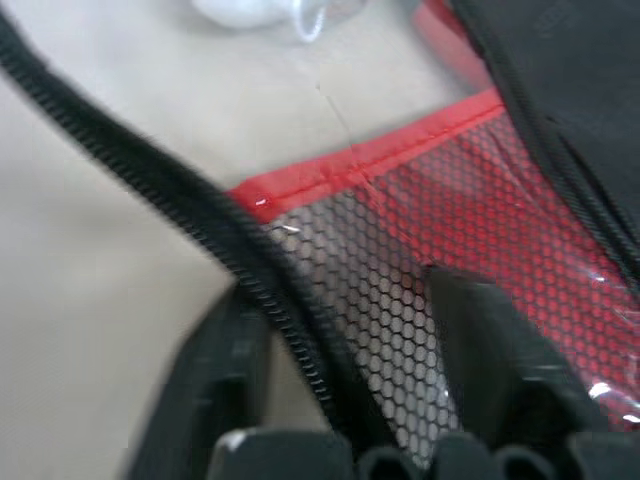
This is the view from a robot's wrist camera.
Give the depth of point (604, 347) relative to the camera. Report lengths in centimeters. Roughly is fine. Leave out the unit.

11

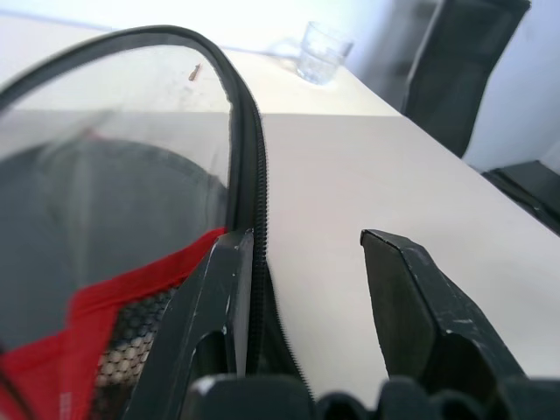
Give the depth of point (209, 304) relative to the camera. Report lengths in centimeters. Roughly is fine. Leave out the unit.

6

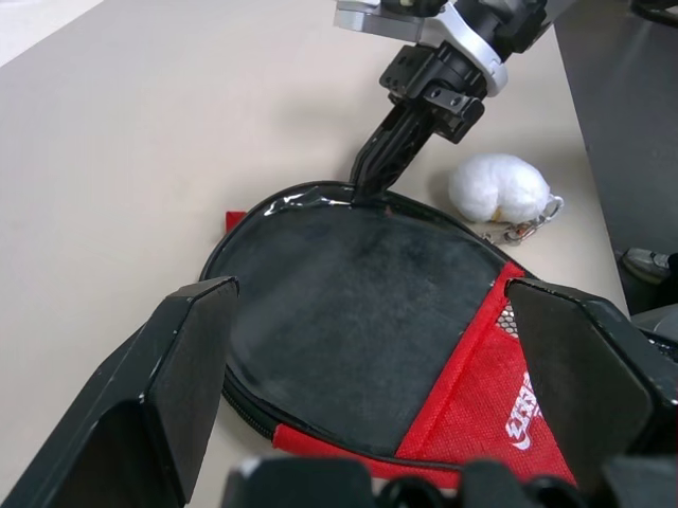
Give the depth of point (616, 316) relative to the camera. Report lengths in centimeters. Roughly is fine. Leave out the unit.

7

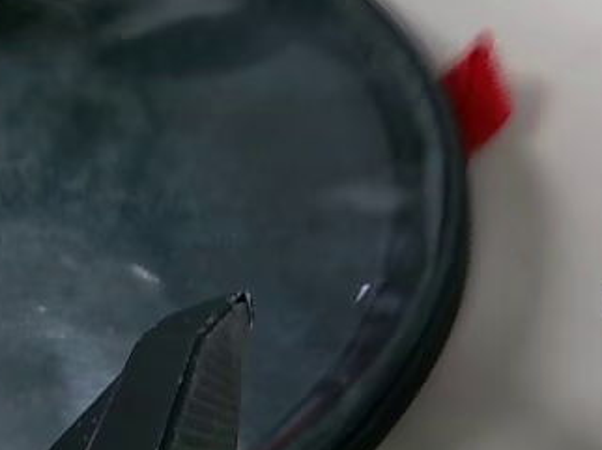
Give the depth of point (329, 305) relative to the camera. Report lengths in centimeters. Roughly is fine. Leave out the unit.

15

